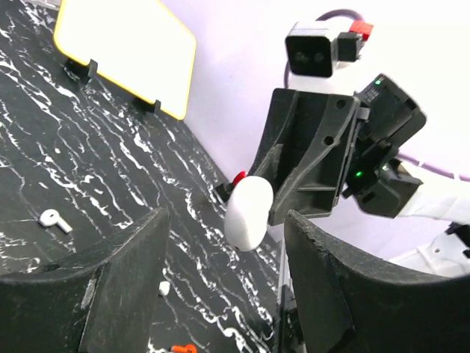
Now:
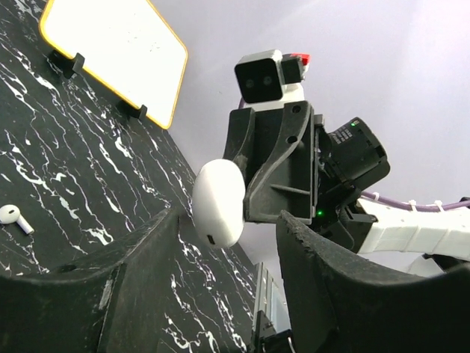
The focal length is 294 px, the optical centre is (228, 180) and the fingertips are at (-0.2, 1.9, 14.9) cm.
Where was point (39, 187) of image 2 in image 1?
[71, 190]
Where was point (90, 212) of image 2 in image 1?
[117, 207]
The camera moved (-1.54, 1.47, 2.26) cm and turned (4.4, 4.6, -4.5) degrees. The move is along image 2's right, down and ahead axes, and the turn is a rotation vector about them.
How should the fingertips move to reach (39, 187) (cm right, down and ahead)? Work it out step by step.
In image 1: (71, 190)
Lens distortion: small
Corrected for the turn = (71, 190) rotated by (-4.4, -4.6, 4.5) degrees = (37, 200)
Shift in y = 200 - 187 = 13 px
Pixels from centre = 200 - 180 = 20 px
Depth = (focal length · move down - pixels from centre · move ahead) / shift = (294 · 1.47 - 20 · 2.26) / 13 = (432.18 - 45.2) / 13 = 386.98 / 13 = 29.8 cm
Right of the camera ≈ -19.5 cm
Down from the camera ≈ 0.7 cm
From the fingertips = (right, down, depth) - fingertips = (-19.5, 0.7, 29.8) - (-0.2, 1.9, 14.9) = (-19.3, -1.2, 14.9) cm
Would the fingertips close on that exact spot? no
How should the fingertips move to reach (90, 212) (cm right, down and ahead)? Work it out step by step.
In image 1: (117, 207)
Lens distortion: small
Corrected for the turn = (117, 207) rotated by (-4.4, -4.6, 4.5) degrees = (85, 221)
Shift in y = 221 - 212 = 9 px, too small to triangulate
Estimated depth ≈ 34.4 cm
Right of the camera ≈ -16.3 cm
Down from the camera ≈ 3.8 cm
From the fingertips = (right, down, depth) - fingertips = (-16.3, 3.8, 34.4) - (-0.2, 1.9, 14.9) = (-16.1, 1.9, 19.5) cm
Would the fingertips close on that exact spot? no
